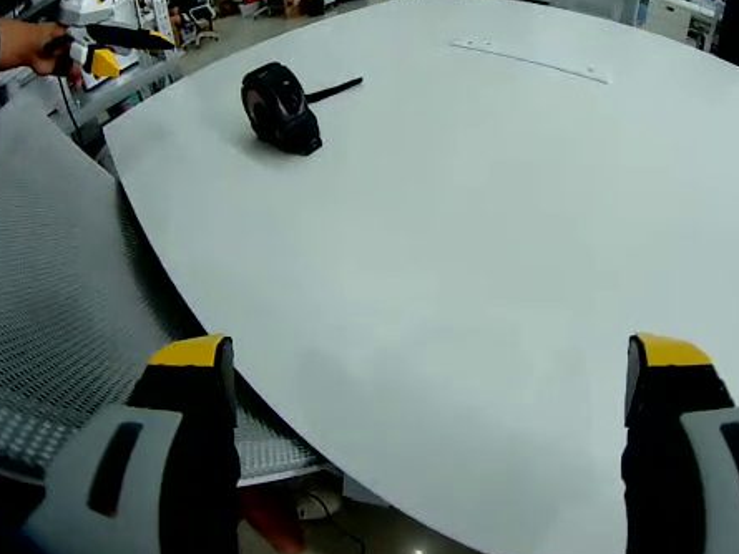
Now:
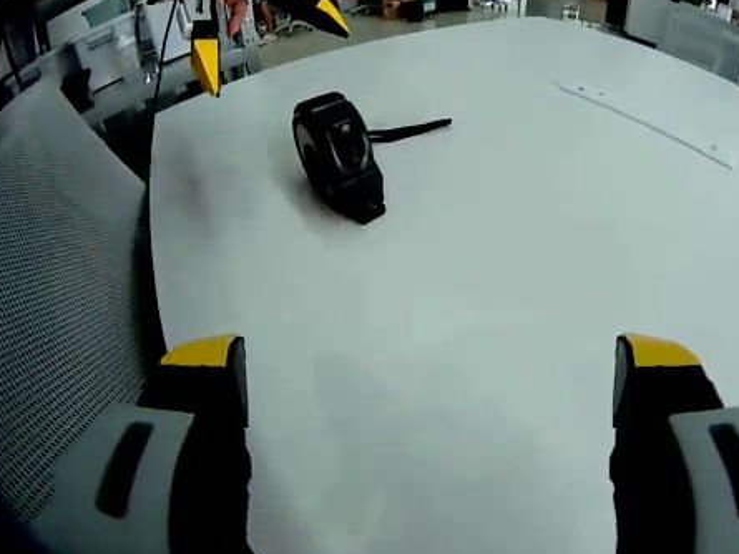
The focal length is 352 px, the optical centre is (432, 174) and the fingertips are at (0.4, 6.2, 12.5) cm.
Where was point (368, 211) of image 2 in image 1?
[309, 145]
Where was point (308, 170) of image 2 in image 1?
[256, 126]
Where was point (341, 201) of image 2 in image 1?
[287, 140]
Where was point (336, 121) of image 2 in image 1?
[278, 81]
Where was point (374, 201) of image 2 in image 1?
[313, 136]
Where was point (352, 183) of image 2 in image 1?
[293, 125]
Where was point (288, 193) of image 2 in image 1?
[239, 147]
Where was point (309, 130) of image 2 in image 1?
[258, 91]
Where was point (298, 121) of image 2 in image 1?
[247, 89]
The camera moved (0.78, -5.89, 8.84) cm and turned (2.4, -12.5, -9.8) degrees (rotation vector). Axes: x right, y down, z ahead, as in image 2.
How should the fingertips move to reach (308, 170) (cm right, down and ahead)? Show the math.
In image 1: (256, 126)
Lens distortion: too large to triangulate
Estimated depth ~ 30.1 cm
Right of the camera ~ -11.2 cm
Down from the camera ~ -0.4 cm
Offset = (right, down, depth) - fingertips = (-11.2, -0.4, 30.1) - (0.4, 6.2, 12.5) = (-11.6, -6.6, 17.6) cm
Between the fingers? no
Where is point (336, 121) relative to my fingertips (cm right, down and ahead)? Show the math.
In image 1: (278, 81)
Lens distortion: too large to triangulate
Estimated depth ~ 25.6 cm
Right of the camera ~ -7.3 cm
Down from the camera ~ -4.0 cm
Offset = (right, down, depth) - fingertips = (-7.3, -4.0, 25.6) - (0.4, 6.2, 12.5) = (-7.7, -10.2, 13.1) cm
Between the fingers? no
